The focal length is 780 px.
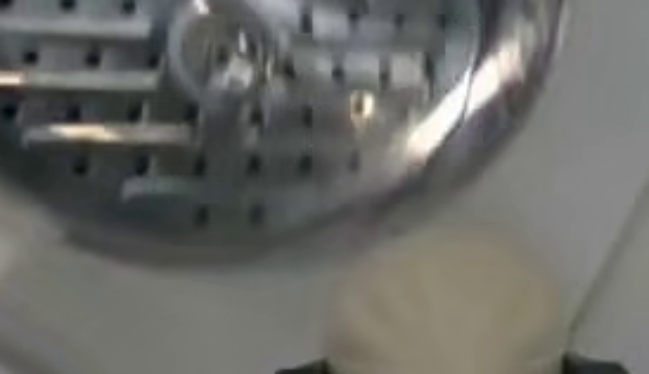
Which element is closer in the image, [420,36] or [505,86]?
[505,86]

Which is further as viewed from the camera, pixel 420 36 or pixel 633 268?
pixel 633 268

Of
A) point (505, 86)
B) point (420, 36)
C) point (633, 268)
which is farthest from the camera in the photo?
point (633, 268)

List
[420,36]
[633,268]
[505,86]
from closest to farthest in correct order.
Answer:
[505,86] → [420,36] → [633,268]

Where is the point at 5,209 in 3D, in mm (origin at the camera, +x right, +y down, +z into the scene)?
(-108, 8, 281)

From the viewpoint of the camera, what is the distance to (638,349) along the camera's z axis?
1.836 feet

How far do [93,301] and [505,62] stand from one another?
11.15 inches

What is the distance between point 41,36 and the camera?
343 mm

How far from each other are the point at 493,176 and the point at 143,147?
0.953 feet

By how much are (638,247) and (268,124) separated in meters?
0.344

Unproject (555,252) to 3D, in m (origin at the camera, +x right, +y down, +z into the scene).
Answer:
(0.173, 0.049, 0.567)

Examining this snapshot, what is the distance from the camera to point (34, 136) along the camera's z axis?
339 mm

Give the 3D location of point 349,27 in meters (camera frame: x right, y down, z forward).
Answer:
(0.013, -0.078, 0.385)

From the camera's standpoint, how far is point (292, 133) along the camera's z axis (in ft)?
1.223

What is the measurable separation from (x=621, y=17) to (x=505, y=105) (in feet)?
1.107

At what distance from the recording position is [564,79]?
586mm

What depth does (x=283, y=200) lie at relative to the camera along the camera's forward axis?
368 mm

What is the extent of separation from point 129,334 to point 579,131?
1.161ft

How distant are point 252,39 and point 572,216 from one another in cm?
31.3

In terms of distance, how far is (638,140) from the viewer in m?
0.599

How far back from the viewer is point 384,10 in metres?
0.390

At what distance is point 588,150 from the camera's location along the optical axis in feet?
1.918
